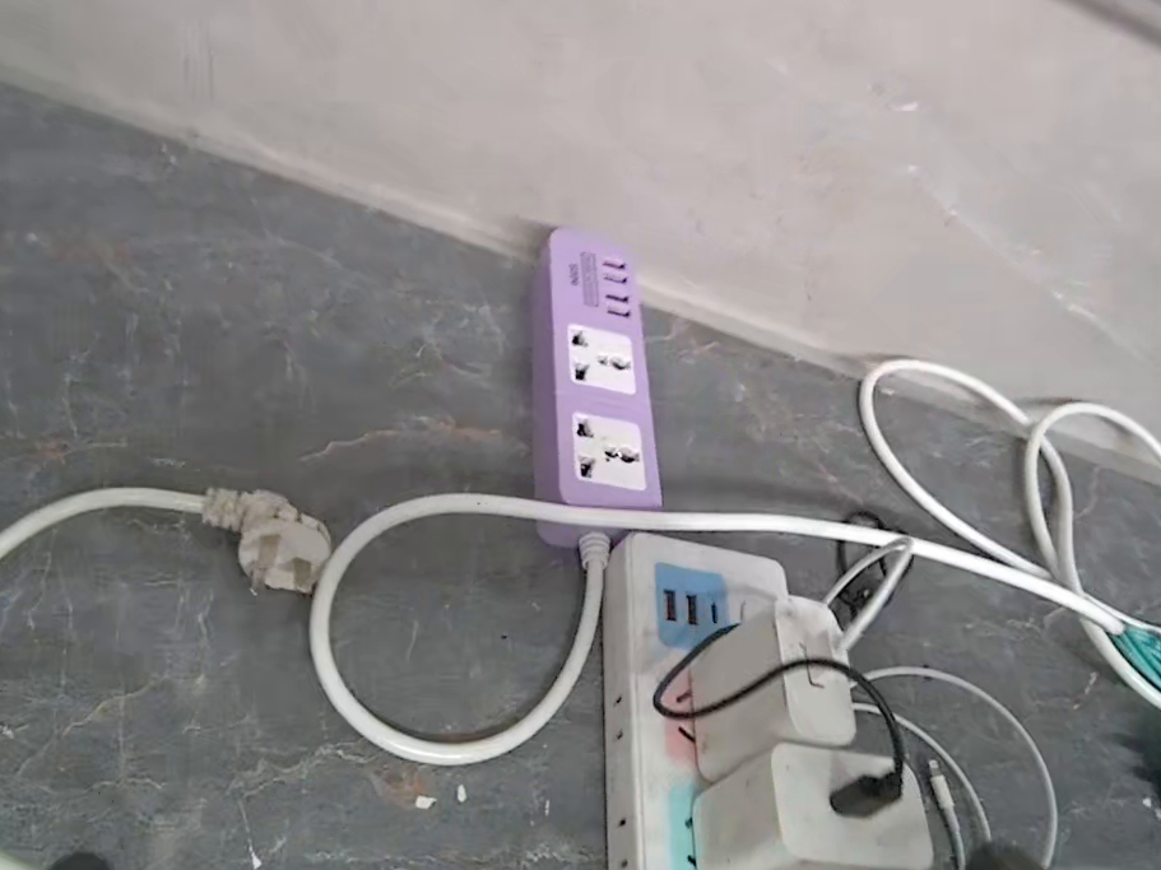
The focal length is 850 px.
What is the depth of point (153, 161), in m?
0.421
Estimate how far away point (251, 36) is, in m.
0.422
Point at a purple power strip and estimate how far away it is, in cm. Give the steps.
Location: (597, 460)
Edges: (535, 371), (645, 367)
Apparent size = √((645 - 535)² + (371 - 367)²) = 110 px
Physical size ≈ 5.4 cm
Distance from the camera = focal length · physical size / apparent size = 850 · 5.4 / 110 = 41.7 cm
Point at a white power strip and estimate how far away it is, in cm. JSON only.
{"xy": [682, 587], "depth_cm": 36.3}
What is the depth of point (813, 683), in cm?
28.6
